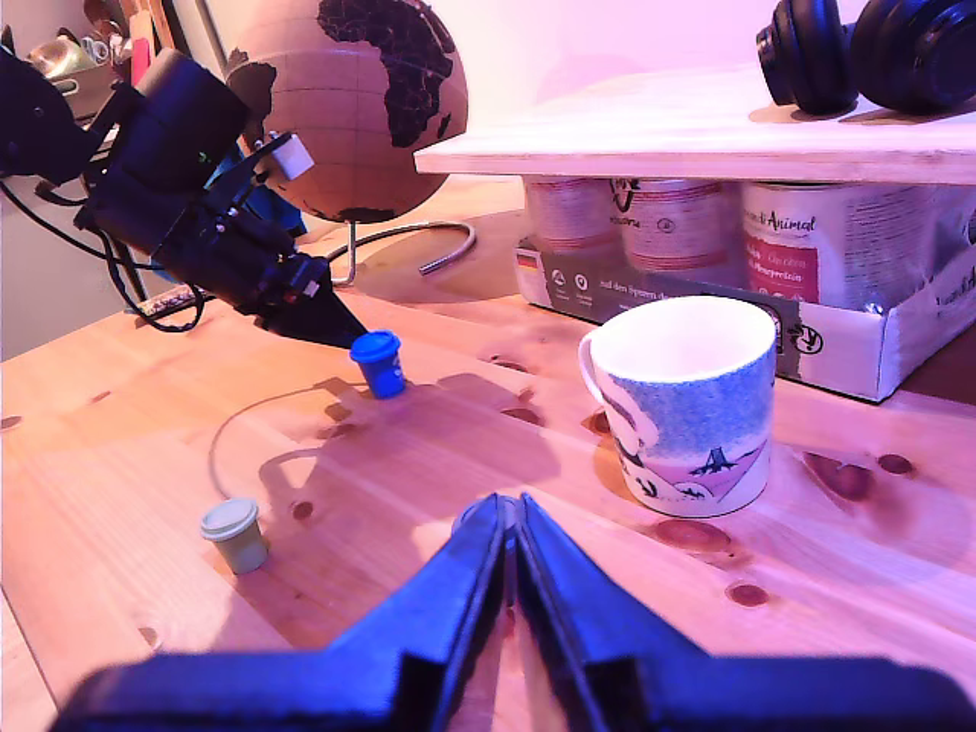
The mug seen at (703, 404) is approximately 3 inches in width.
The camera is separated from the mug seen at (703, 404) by 13 inches.
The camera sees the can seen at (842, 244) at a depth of 16 inches.
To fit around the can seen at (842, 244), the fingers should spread 3 inches.
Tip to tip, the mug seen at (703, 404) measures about 5 inches.
